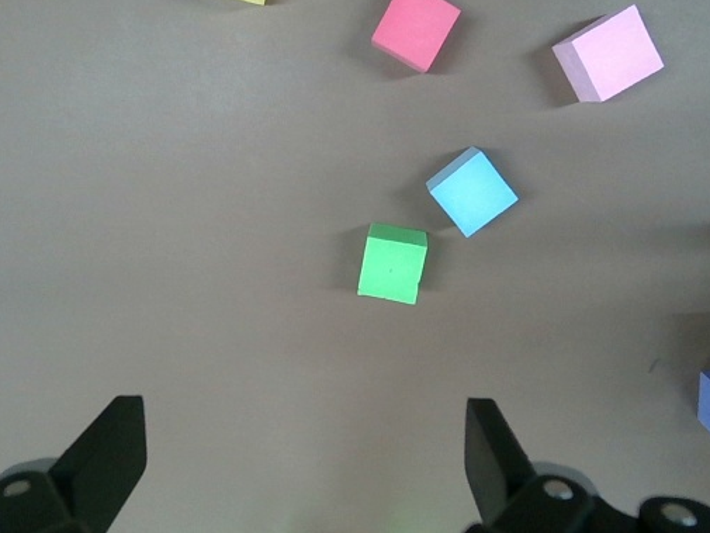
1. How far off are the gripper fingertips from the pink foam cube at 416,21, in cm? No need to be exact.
Close to 41 cm.
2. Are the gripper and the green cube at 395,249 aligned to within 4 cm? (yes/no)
no
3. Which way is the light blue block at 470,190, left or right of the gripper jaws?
Right, I think.
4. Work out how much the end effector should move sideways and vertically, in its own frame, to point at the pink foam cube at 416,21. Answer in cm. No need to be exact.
Aligning the claw with the pink foam cube at 416,21 in the gripper frame takes 8 cm to the right and 21 cm up.
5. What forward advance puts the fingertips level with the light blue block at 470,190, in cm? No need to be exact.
36 cm from the fingertips.
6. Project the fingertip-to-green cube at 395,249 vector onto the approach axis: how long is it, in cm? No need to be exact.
The green cube at 395,249 is 37 cm ahead.
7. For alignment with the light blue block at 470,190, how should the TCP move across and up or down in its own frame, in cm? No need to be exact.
The gripper should go 13 cm to the right and 6 cm up.
